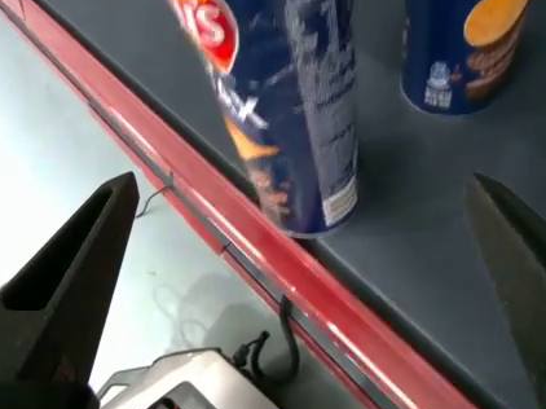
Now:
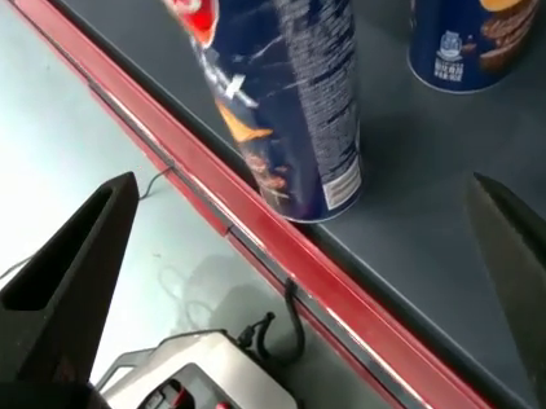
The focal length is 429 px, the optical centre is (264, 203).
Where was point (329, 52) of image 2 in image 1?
[333, 79]
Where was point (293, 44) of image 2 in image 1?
[302, 72]
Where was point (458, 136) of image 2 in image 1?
[448, 158]
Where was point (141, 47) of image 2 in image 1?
[149, 70]
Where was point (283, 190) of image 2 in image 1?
[286, 205]
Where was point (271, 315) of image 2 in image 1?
[265, 334]
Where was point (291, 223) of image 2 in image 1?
[291, 237]
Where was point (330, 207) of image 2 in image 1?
[328, 222]
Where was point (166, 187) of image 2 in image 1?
[162, 205]
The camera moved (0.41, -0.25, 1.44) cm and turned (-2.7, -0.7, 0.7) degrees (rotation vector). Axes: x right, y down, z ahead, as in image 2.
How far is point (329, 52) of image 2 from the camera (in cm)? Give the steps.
Match in image 1: (333, 79)
Lens distortion: small
With the camera's turn undone = (333, 79) rotated by (2.7, 0.7, -0.7) degrees = (338, 56)
Parallax in x = 338 − 329 = 9 px, too small to triangulate
Depth by eye ≈ 13.9 cm
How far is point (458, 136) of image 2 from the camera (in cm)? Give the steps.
Match in image 1: (448, 158)
Lens distortion: small
With the camera's turn undone = (448, 158) rotated by (2.7, 0.7, -0.7) degrees = (455, 135)
Parallax in x = 455 − 458 = -3 px, too small to triangulate
Depth by eye ≈ 24.5 cm
